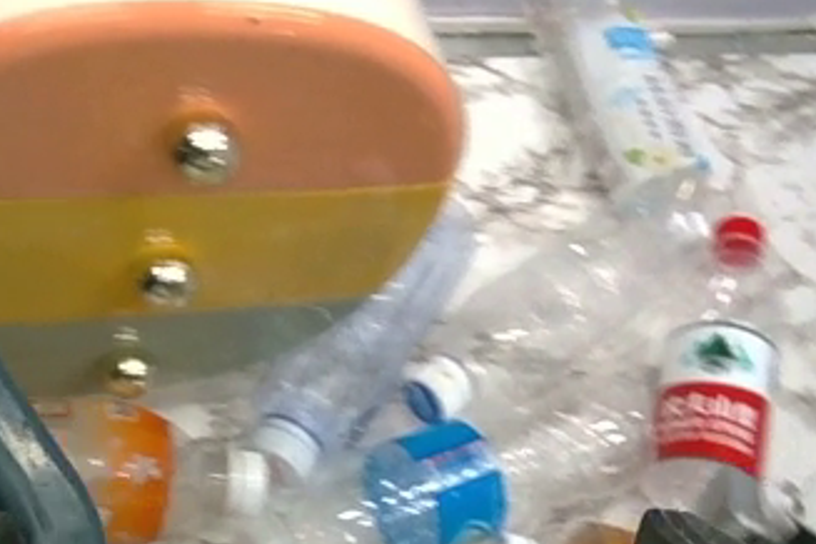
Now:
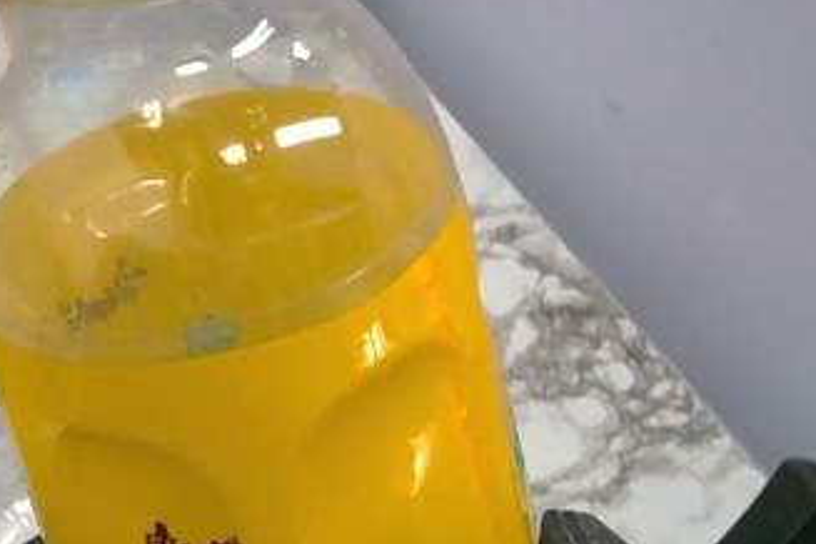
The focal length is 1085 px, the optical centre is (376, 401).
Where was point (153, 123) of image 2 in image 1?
out of view
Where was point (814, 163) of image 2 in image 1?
out of view
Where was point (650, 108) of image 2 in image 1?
out of view
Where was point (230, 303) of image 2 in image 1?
out of view
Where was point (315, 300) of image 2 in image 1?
out of view
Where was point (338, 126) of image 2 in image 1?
out of view
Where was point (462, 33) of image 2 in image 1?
out of view
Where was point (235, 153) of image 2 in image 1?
out of view
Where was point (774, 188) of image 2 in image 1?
out of view
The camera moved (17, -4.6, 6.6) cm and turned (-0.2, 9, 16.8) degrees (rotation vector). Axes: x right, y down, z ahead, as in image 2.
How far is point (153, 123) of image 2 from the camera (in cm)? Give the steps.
Same point in image 1: out of view, so can't triangulate
Estimated depth ≈ 9.1 cm
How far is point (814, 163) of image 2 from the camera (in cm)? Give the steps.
Same point in image 1: out of view, so can't triangulate
Estimated depth ≈ 65.8 cm
